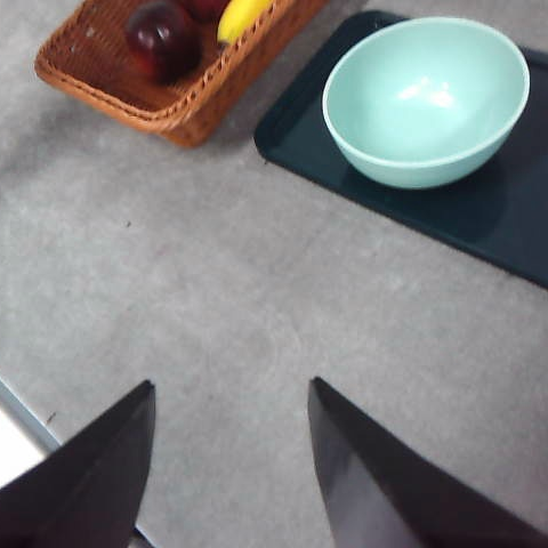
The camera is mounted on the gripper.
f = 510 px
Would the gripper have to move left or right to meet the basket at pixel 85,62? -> Left.
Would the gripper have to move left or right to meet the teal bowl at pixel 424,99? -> Right.
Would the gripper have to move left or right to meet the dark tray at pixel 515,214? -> Right.
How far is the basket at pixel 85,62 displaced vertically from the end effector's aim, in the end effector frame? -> Up 81 millimeters.
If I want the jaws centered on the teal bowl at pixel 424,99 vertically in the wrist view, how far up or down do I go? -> Up 53 millimeters.
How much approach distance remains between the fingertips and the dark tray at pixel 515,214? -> Around 211 millimeters.
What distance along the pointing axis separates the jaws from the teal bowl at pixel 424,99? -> Around 293 millimeters.
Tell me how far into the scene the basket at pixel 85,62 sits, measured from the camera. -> Around 486 millimeters.
